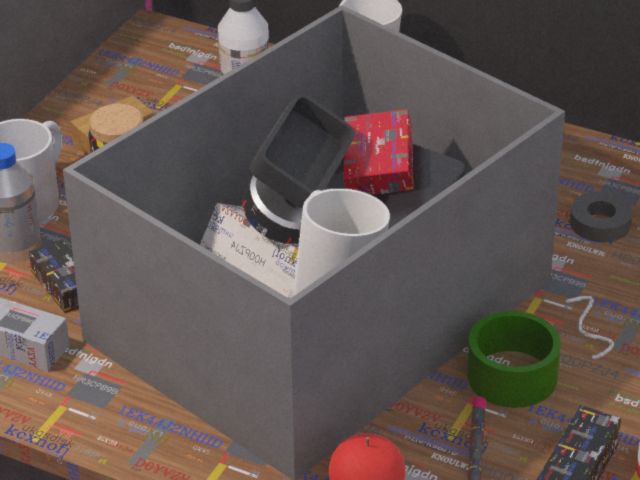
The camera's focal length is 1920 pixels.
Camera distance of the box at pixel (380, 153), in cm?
196
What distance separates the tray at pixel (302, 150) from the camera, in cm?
194
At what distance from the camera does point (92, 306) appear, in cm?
194
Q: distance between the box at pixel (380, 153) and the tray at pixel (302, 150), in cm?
8
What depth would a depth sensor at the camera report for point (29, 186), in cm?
205
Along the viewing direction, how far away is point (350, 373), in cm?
182
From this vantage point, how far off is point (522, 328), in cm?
195
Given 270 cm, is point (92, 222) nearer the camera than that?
Yes.
